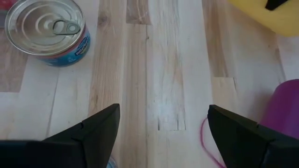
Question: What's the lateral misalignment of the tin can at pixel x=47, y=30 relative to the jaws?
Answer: left 13.3 centimetres

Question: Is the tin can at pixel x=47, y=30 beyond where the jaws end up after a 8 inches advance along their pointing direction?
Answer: no

